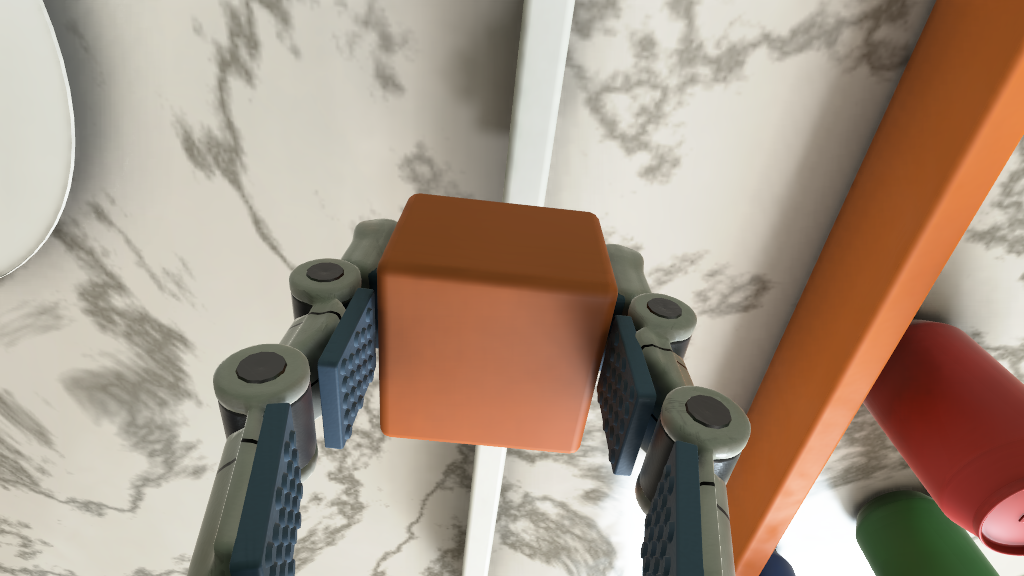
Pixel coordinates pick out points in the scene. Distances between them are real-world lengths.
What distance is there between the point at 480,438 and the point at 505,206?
0.189ft

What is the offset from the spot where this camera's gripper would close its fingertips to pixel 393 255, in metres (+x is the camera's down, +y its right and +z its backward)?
(-0.010, -0.020, 0.027)

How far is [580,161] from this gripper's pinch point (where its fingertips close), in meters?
0.135

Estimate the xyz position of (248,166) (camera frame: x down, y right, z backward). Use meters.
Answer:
(-0.057, -0.124, -0.260)

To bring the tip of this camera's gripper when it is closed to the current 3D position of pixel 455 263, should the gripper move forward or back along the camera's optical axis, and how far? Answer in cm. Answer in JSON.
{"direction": "back", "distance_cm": 2.7}

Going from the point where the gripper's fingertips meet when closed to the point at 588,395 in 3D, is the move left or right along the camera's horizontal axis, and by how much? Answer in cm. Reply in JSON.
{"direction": "right", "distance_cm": 2.2}

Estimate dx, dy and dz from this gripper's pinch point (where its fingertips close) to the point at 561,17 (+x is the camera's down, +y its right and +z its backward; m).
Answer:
(-0.089, 0.020, -0.035)

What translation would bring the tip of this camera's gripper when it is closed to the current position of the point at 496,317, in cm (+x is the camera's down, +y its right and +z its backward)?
(0.3, 0.1, 2.5)

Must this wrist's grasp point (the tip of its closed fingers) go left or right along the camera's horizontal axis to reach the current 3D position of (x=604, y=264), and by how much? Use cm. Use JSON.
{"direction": "right", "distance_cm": 2.4}

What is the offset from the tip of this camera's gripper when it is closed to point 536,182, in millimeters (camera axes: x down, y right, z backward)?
(-42, 13, -64)

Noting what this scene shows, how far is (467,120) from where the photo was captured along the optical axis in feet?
0.807

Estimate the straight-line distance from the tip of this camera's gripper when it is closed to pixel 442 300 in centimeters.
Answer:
2.8

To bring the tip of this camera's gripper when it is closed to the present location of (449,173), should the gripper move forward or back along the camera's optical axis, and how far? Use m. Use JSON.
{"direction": "forward", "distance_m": 0.119}

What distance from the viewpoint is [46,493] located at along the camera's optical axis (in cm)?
39.1

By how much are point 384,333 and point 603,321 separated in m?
0.047

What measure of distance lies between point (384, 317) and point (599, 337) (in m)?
0.046

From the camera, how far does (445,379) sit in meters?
0.124

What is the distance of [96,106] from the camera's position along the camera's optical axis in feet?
0.811

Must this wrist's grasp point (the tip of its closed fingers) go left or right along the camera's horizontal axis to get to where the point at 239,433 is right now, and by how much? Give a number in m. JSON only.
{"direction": "left", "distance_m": 0.039}

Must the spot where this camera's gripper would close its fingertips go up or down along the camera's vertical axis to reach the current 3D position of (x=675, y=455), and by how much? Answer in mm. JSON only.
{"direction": "down", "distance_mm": 23}
